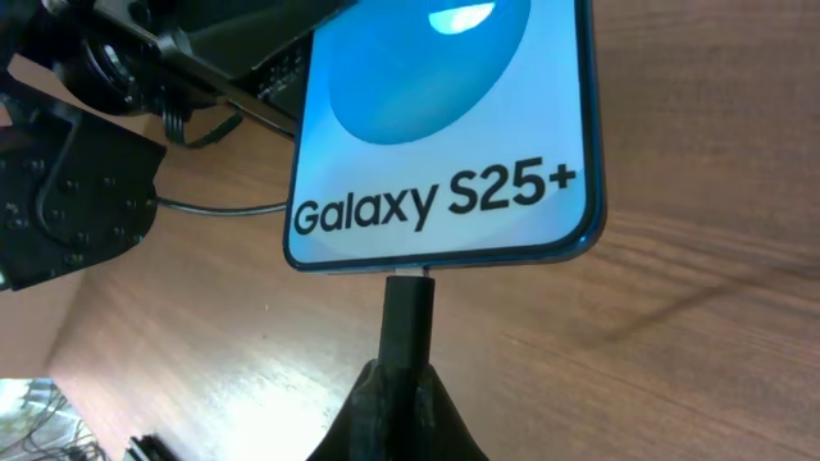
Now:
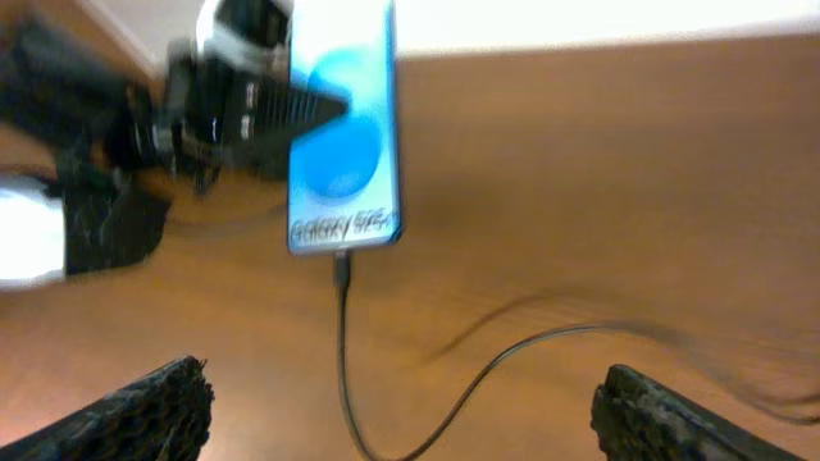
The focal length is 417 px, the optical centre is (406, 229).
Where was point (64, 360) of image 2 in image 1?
[172, 313]
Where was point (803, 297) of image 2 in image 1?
out of view
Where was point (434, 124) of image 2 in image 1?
out of view
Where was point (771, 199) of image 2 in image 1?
out of view
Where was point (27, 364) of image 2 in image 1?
[144, 313]
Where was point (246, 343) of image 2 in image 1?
[346, 315]
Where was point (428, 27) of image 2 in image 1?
out of view
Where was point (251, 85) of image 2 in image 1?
out of view
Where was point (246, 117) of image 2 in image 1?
out of view
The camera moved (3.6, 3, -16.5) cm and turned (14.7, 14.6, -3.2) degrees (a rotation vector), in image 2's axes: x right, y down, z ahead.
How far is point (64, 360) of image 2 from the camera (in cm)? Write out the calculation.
Same point in image 1: (172, 313)
Lens distortion: small
Without the rotation = (172, 313) rotated by (-14.7, -14.6, 3.2) degrees = (-42, 446)
Disparity in x = -42 - 64 = -106 px
Pixels from centre = -42 - 406 = -448 px
Depth = (focal length * move right - pixels from centre * move ahead) / disparity = (417 * 3.6 - (-448) * (-16.5)) / (-106) = (1501.2 - 7392) / (-106) = -5890.8 / (-106) = 55.6 cm
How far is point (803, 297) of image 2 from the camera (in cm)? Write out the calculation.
Same point in image 1: out of view, so can't triangulate
Depth by eye ≈ 35.0 cm
